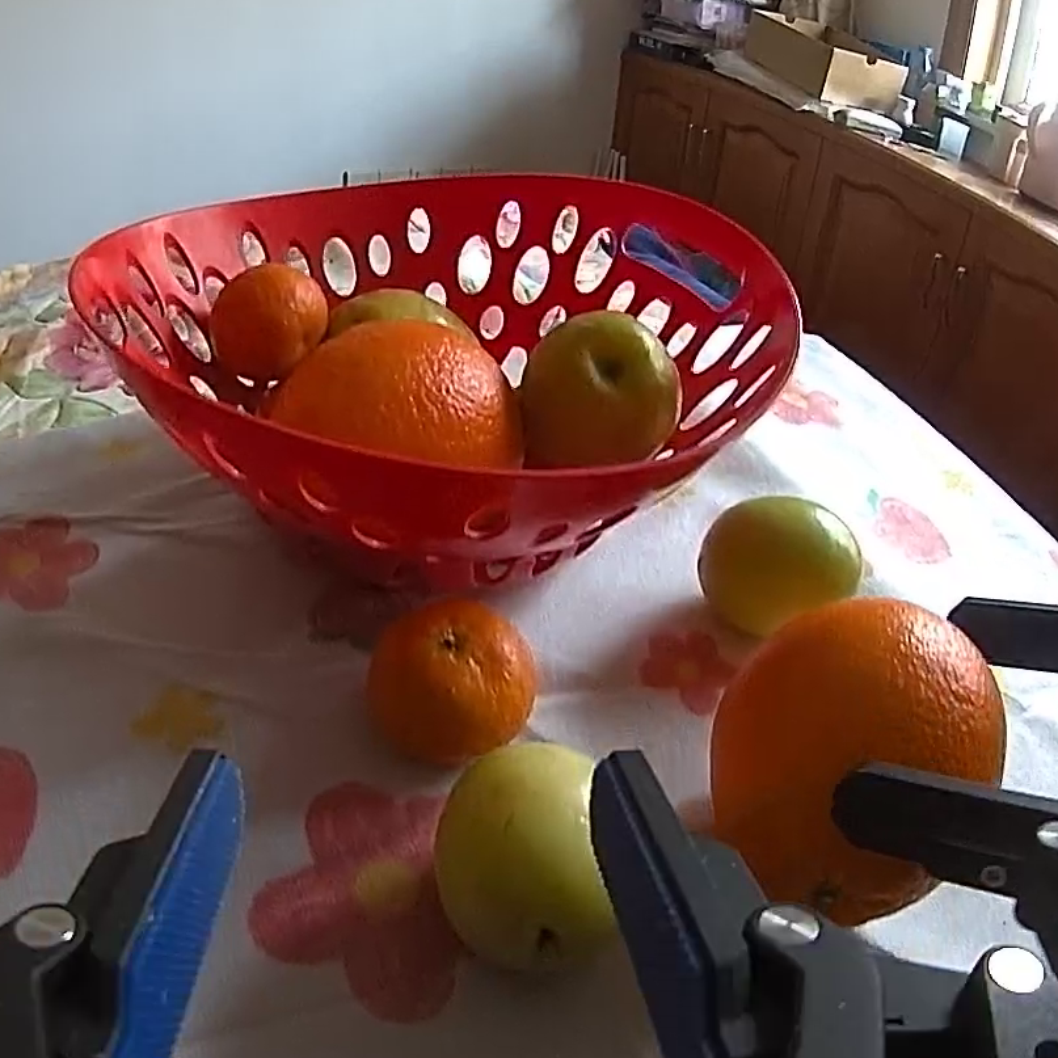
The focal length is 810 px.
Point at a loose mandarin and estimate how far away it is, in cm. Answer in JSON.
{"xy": [450, 681], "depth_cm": 20.2}
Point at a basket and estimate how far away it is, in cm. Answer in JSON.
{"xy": [428, 494], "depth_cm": 18.4}
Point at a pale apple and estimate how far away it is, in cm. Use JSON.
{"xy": [519, 855], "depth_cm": 15.7}
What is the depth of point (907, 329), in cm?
126.4
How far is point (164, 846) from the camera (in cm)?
9.2
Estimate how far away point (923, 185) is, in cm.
111.3
